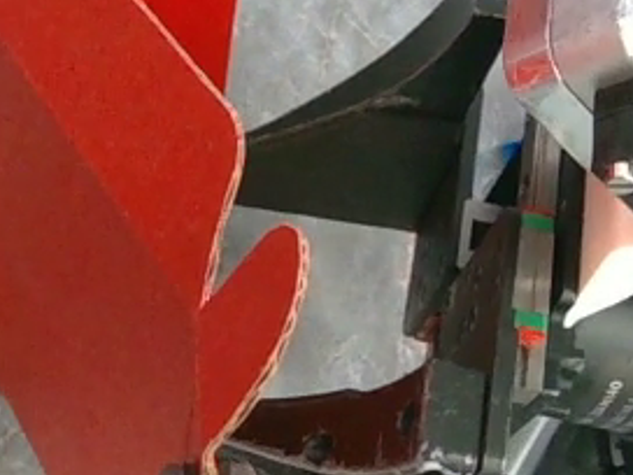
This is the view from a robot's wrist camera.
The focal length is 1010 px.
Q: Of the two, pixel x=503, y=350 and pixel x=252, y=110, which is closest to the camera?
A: pixel x=503, y=350
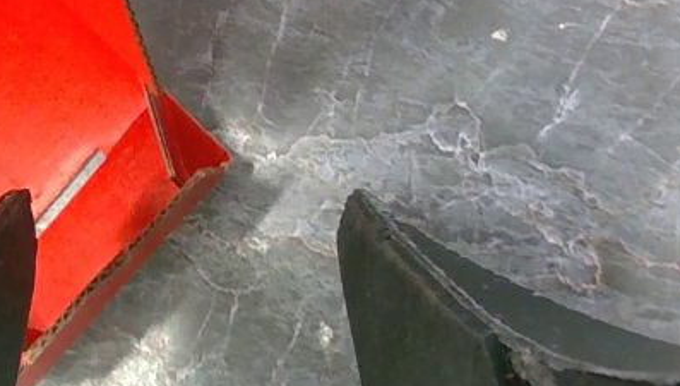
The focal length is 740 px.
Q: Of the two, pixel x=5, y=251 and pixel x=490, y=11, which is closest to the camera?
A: pixel x=5, y=251
